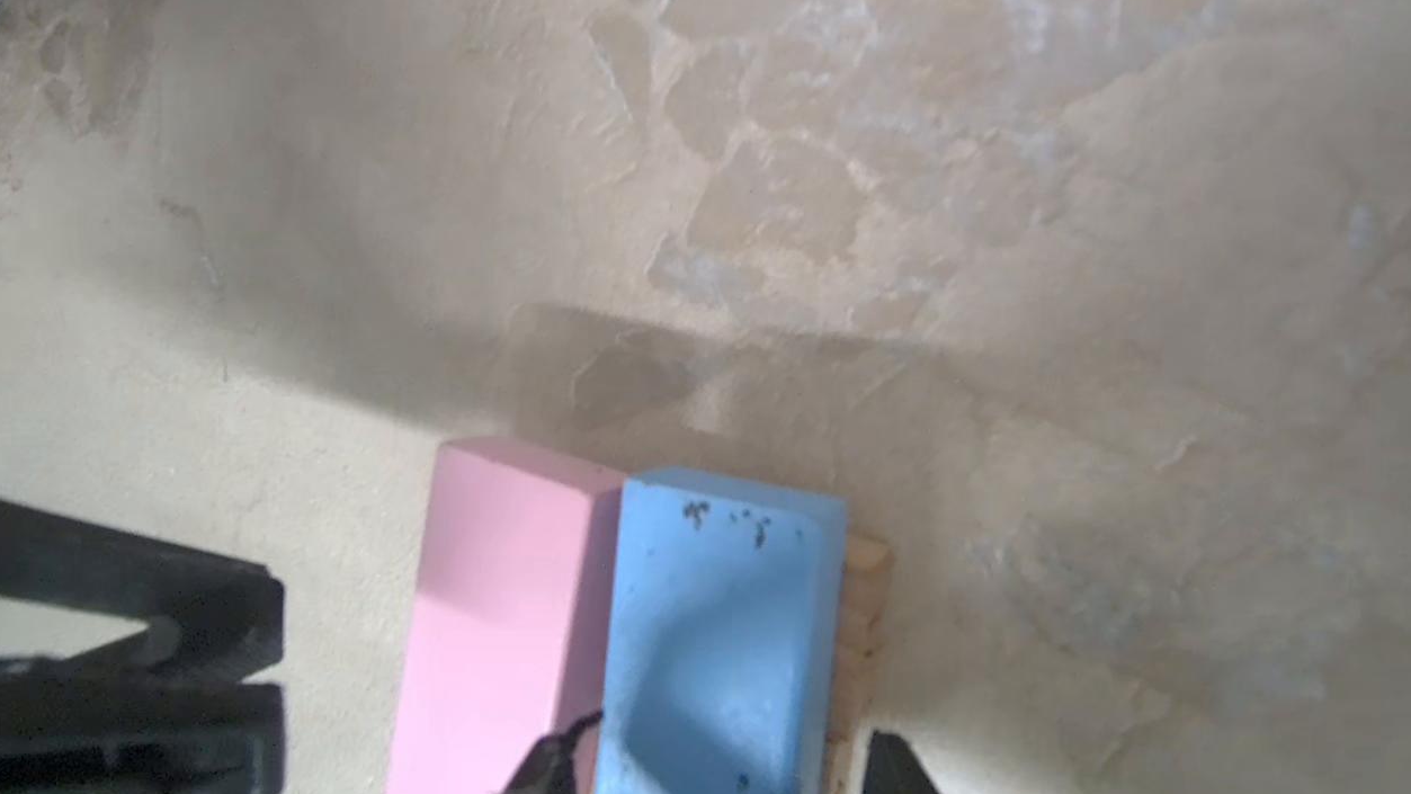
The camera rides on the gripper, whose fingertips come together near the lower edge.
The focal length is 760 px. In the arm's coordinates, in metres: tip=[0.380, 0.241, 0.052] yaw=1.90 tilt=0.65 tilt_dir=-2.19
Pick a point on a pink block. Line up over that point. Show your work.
Pink block: pixel (502, 672)
Where the gripper would land: (729, 772)
Error right in the picture ≈ -0.037 m
Error up in the picture ≈ 0.007 m
Picture right, in the arm's axes = (cos(yaw), sin(yaw)) = (cos(1.90), sin(1.90)) = (-0.323, 0.946)
Picture up, in the arm's axes = (-sin(yaw), cos(yaw)) = (-0.946, -0.323)
Move = error right * picture right + error up * picture up = -0.037 * (-0.323, 0.946) + 0.007 * (-0.946, -0.323) = (0.005, -0.037) m
Target = tip + move = (0.380, 0.241) + (0.005, -0.037) = (0.385, 0.204) m
Length of the move = sqrt(0.005^2 + (-0.037)^2) = 0.037 m
Lined up to begin with (within 0.02 m)? 0.037 >= 0.02, so no
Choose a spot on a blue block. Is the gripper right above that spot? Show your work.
Blue block: pixel (728, 574)
Where the gripper would land: (729, 772)
Error right in the picture ≈ 0.000 m
Error up in the picture ≈ 0.024 m
Picture right, in the arm's axes = (cos(yaw), sin(yaw)) = (cos(1.90), sin(1.90)) = (-0.323, 0.946)
Picture up, in the arm's axes = (-sin(yaw), cos(yaw)) = (-0.946, -0.323)
Move = error right * picture right + error up * picture up = 0.000 * (-0.323, 0.946) + 0.024 * (-0.946, -0.323) = (-0.023, -0.008) m
Target = tip + move = (0.380, 0.241) + (-0.023, -0.008) = (0.357, 0.233) m
Length of the move = sqrt((-0.023)^2 + (-0.008)^2) = 0.024 m
Lined up (within 0.02 m)? 0.024 >= 0.02, so no
